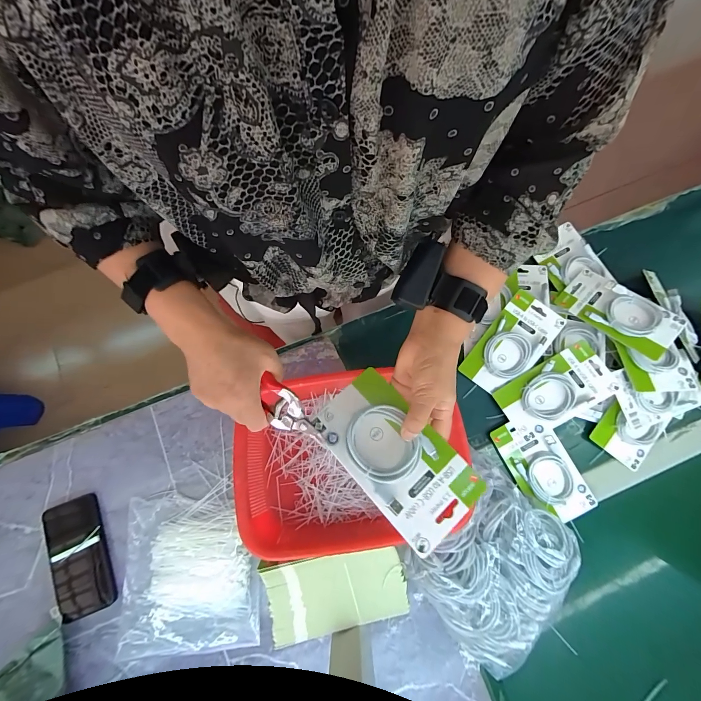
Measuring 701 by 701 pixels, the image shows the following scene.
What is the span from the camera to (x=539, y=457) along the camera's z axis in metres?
0.556

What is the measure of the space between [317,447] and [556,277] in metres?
0.549

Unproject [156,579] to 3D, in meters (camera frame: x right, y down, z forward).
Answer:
(-0.297, 0.352, 0.501)

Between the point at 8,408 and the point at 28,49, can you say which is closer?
the point at 28,49

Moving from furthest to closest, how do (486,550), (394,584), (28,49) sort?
(486,550) → (394,584) → (28,49)

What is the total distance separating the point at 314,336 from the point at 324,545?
1.093ft

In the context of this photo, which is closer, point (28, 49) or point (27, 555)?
point (28, 49)

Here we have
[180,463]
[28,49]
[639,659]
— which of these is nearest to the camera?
[28,49]

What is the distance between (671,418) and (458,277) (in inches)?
21.51

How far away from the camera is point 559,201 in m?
0.298

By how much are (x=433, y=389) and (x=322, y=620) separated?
1.131 feet

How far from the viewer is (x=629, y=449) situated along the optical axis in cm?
57.1

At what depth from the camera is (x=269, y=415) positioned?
1.221 feet

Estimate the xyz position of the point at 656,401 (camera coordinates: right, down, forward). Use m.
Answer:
(0.528, 0.088, 0.563)

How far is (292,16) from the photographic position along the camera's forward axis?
148 mm

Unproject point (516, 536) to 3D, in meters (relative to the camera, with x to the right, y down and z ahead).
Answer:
(0.243, 0.274, 0.479)

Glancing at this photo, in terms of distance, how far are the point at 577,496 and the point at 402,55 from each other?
65.6 cm

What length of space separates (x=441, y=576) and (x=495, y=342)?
371 mm

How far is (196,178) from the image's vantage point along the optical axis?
0.199m

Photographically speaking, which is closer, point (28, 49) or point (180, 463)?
point (28, 49)

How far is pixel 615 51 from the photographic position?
0.222 m

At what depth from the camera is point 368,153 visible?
204mm

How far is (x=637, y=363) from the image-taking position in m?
0.549
